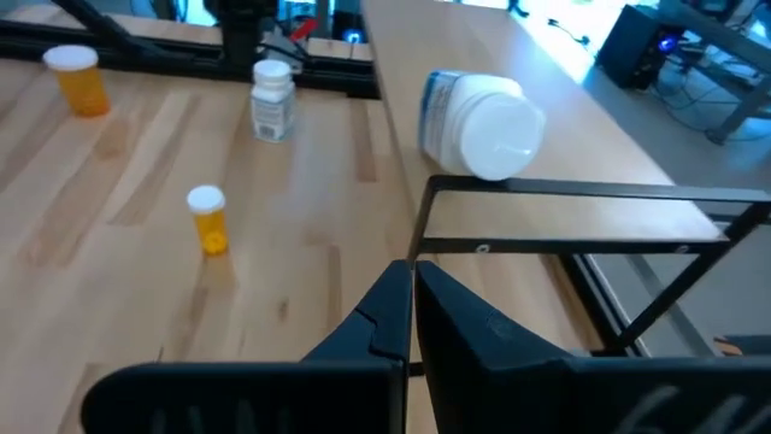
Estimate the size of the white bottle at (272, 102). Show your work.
Physical size ≈ 9.1 cm
Endpoints: (272, 59), (272, 141)
Apparent size = 141 - 59 = 82 px
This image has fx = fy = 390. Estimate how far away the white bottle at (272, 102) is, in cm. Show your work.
Depth = focal length · physical size / apparent size = 390 · 9.1 / 82 = 43.3 cm
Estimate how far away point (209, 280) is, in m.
0.325
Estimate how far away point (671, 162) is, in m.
2.346
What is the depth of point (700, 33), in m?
2.808
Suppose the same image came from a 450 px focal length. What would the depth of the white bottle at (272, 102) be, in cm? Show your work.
Depth = focal length · physical size / apparent size = 450 · 9.1 / 82 = 49.9 cm
